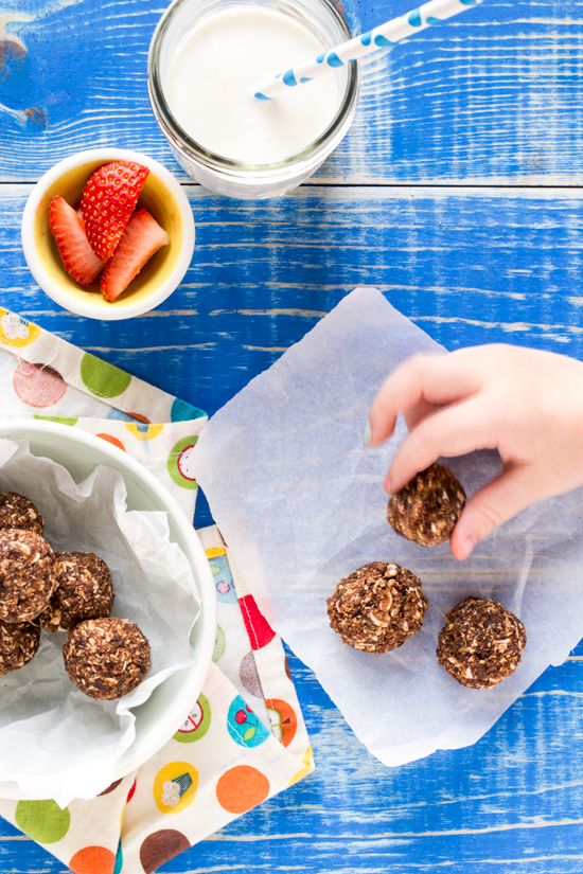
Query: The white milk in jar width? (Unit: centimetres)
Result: 6.9
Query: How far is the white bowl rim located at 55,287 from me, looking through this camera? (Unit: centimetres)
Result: 43.0
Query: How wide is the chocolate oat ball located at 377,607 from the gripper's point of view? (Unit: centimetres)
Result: 3.8
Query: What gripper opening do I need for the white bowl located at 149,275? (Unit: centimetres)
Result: 7.2
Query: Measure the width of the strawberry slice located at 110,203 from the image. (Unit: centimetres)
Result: 2.2
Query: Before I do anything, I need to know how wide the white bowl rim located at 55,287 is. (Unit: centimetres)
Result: 7.2
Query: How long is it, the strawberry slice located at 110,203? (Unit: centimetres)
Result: 4.0
